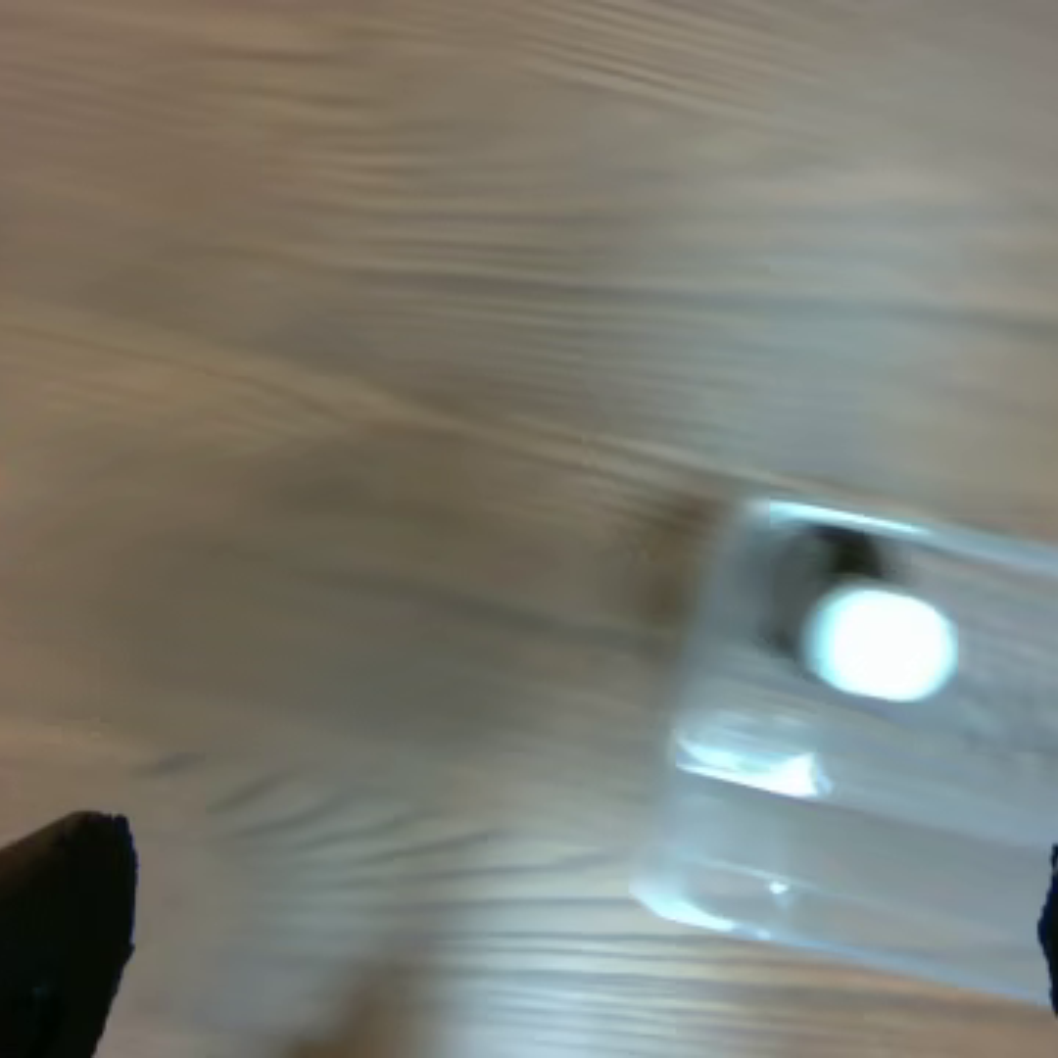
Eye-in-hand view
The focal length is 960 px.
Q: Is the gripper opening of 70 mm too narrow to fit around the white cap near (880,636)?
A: No.
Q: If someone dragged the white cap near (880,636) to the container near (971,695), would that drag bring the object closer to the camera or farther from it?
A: Farther.
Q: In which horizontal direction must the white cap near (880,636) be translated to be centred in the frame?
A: Left.
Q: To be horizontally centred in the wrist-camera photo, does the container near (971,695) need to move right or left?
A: Left.
